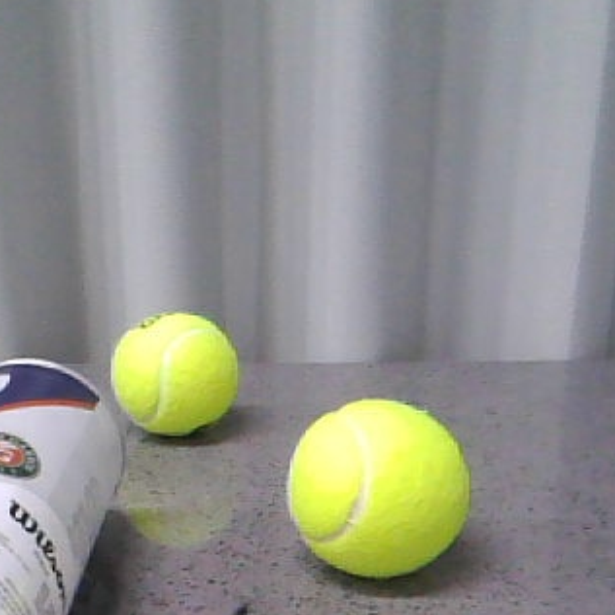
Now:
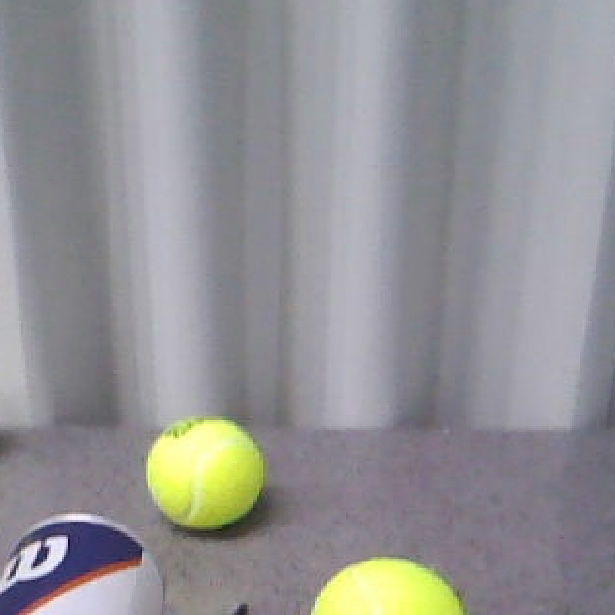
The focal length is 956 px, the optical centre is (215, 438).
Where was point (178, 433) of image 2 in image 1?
[145, 324]
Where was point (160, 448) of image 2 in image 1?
[126, 342]
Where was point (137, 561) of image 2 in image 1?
[90, 405]
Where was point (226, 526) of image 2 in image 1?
[198, 430]
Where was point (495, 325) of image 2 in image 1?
[486, 252]
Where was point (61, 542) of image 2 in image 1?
[3, 378]
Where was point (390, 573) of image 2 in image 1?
[378, 410]
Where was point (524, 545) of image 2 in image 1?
[525, 446]
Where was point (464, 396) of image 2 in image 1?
[454, 332]
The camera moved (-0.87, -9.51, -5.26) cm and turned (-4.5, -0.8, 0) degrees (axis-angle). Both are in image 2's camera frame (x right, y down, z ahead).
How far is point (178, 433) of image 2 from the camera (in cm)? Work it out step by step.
Same point in image 1: (145, 324)
Lens distortion: small
Corrected for the turn = (145, 324) rotated by (4.5, 0.8, 0) degrees = (158, 247)
Shift in y = 247 - 433 = -186 px
Pixels from centre = 247 - 438 = -191 px
Depth = (focal length · move down - pixels from centre · move ahead) / shift = (956 · (-9.51) - (-191) · (-5.26)) / (-186) = (-9091.56 - 1004.66) / (-186) = -10096.22 / (-186) = 54.3 cm
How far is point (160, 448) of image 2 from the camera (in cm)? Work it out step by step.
Same point in image 1: (126, 342)
Lens distortion: small
Corrected for the turn = (126, 342) rotated by (4.5, 0.8, 0) degrees = (139, 266)
Shift in y = 266 - 448 = -182 px
Pixels from centre = 266 - 438 = -172 px
Depth = (focal length · move down - pixels from centre · move ahead) / shift = (956 · (-9.51) - (-172) · (-5.26)) / (-182) = (-9091.56 - 904.72) / (-182) = -9996.28 / (-182) = 54.9 cm
